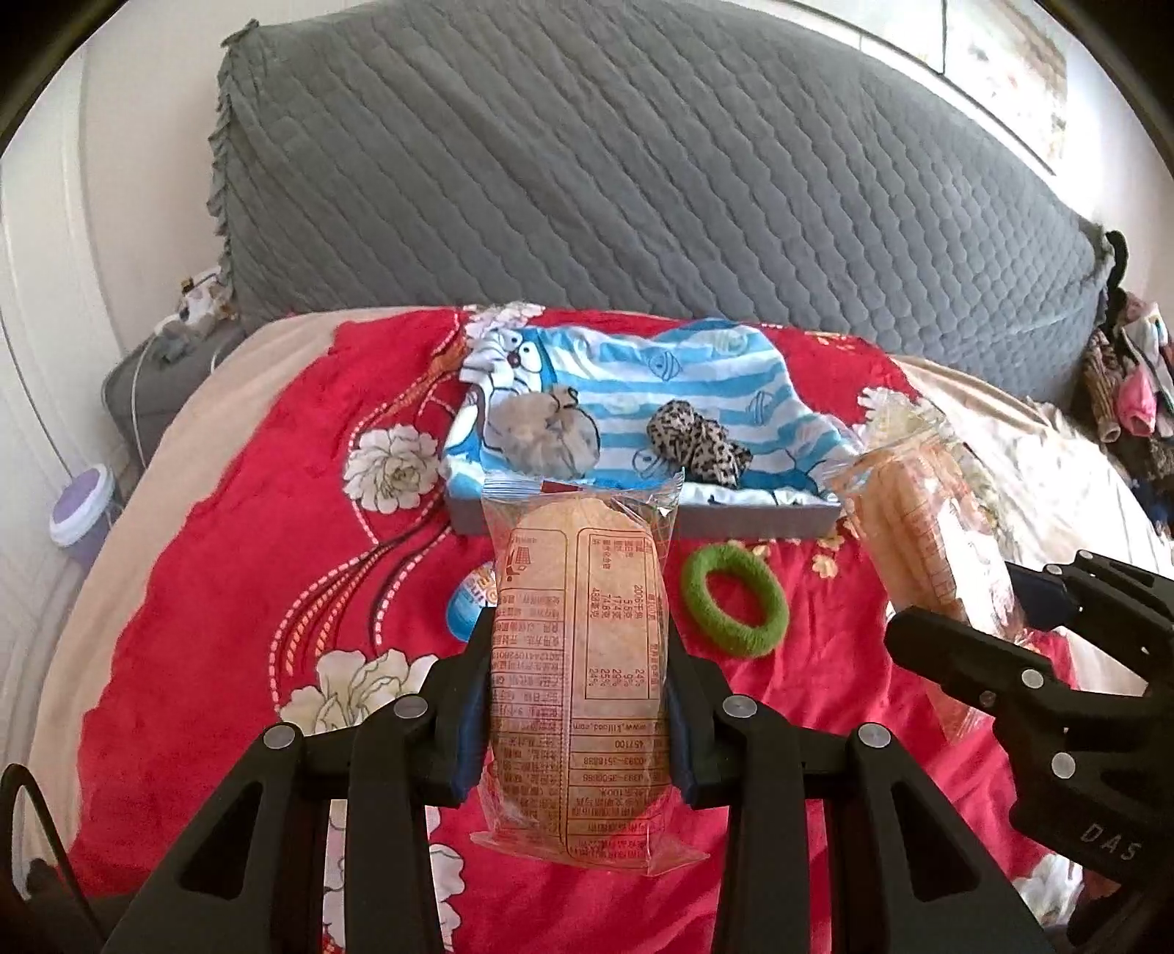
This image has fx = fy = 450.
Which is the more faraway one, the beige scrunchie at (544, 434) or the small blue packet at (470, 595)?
Depth comparison of the beige scrunchie at (544, 434) and the small blue packet at (470, 595): the farther is the beige scrunchie.
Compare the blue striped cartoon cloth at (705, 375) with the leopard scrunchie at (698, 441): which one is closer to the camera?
Between the blue striped cartoon cloth at (705, 375) and the leopard scrunchie at (698, 441), the one more in the foreground is the leopard scrunchie.
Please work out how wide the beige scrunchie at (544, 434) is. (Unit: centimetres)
The real width of the beige scrunchie at (544, 434) is roughly 8.6 cm.
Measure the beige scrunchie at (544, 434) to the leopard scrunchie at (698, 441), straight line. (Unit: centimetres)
The straight-line distance between the beige scrunchie at (544, 434) and the leopard scrunchie at (698, 441) is 12.2 cm.
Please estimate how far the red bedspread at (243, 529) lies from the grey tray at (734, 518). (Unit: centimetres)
The distance separating the red bedspread at (243, 529) and the grey tray at (734, 518) is roughly 38.2 cm.
